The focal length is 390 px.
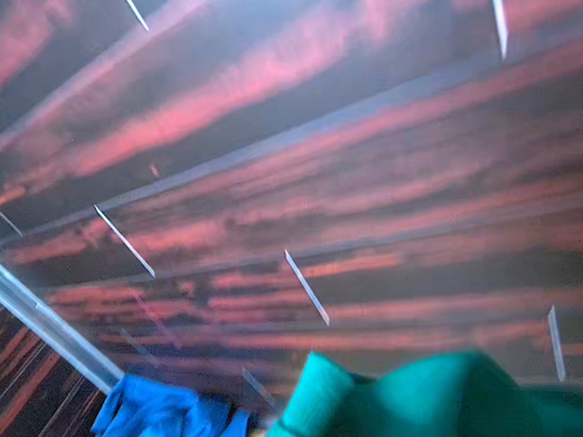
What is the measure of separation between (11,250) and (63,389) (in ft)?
1.122

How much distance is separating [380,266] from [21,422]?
824 millimetres

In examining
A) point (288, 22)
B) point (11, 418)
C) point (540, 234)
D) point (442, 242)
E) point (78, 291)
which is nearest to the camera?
point (288, 22)

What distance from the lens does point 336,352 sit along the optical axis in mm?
488

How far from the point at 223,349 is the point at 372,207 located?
0.385 m

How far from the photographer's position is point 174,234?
0.455 meters

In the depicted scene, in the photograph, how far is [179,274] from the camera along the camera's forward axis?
507 millimetres

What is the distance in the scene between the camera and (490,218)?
0.977ft

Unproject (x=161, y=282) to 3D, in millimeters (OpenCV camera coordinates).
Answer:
(-183, 86, 539)

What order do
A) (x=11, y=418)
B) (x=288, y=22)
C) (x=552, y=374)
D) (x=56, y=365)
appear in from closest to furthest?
(x=288, y=22) < (x=552, y=374) < (x=11, y=418) < (x=56, y=365)

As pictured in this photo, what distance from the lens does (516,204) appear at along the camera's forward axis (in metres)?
0.284

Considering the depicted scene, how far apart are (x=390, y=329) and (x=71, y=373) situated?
0.774 m

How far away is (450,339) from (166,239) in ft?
1.100

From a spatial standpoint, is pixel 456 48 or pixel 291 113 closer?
pixel 456 48

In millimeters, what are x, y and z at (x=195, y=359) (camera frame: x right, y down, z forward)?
(-172, 238, 675)

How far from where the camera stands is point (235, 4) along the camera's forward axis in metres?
0.266

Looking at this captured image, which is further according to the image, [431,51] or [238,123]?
[238,123]

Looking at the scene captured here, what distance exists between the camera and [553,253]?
29.6 centimetres

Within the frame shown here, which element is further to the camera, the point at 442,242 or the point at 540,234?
the point at 442,242

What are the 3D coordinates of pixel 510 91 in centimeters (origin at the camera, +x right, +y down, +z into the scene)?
(13.2, -7.0, 24.2)

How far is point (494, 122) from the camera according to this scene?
10.05 inches

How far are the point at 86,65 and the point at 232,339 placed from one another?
380mm

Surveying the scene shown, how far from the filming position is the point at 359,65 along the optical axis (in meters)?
0.263
